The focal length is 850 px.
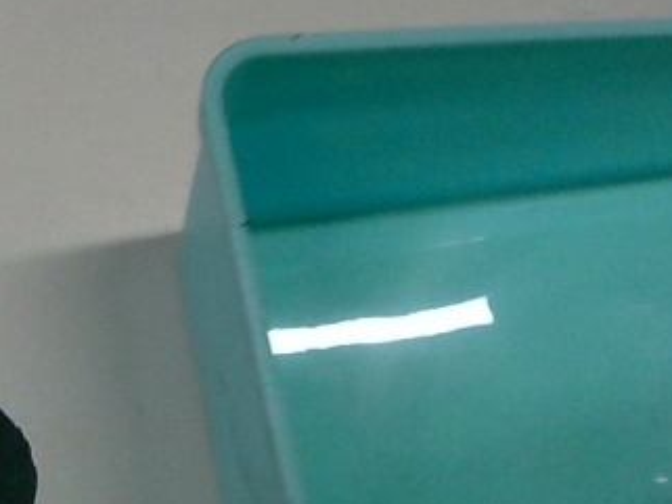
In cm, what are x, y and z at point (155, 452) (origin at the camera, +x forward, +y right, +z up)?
(23.3, -5.1, -5.7)

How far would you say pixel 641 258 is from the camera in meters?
0.307

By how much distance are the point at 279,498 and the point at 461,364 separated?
0.132m

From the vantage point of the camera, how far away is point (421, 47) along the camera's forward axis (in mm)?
178

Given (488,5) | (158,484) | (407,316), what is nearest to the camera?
(158,484)

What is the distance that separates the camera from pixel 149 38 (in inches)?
10.85

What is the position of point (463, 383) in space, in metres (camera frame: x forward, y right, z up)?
(0.269, 0.040, -0.043)

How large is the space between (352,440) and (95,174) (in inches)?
4.42

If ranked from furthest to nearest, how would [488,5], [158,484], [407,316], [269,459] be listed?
1. [488,5]
2. [407,316]
3. [158,484]
4. [269,459]

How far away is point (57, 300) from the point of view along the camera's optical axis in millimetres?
239

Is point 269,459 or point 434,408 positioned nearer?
point 269,459

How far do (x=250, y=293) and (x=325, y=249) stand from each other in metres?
0.117

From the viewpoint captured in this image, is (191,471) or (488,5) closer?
(191,471)

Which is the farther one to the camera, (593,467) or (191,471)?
(593,467)

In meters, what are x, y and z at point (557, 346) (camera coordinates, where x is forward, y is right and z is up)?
(0.284, 0.074, -0.032)

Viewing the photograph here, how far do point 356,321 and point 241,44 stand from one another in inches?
4.74

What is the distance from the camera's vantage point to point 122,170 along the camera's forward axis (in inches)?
10.16

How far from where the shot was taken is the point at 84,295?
0.793 feet

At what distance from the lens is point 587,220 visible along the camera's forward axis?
0.998 feet

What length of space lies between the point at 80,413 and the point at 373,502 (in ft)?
0.291

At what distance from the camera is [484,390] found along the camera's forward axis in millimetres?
270

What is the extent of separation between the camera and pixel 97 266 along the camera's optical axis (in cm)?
24.6

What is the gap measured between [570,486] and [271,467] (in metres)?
0.150
